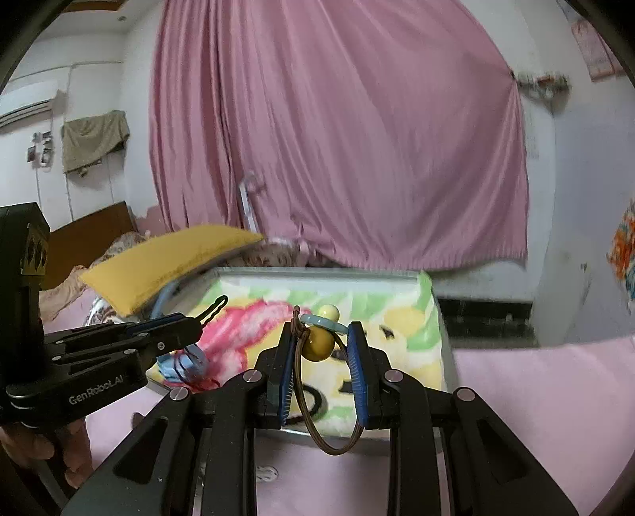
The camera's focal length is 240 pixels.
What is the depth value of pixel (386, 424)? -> 67 mm.
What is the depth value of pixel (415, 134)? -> 932 mm.
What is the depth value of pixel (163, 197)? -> 1641 mm.
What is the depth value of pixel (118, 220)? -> 1842 mm.
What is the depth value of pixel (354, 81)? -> 903 mm.
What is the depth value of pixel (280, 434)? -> 152 mm.
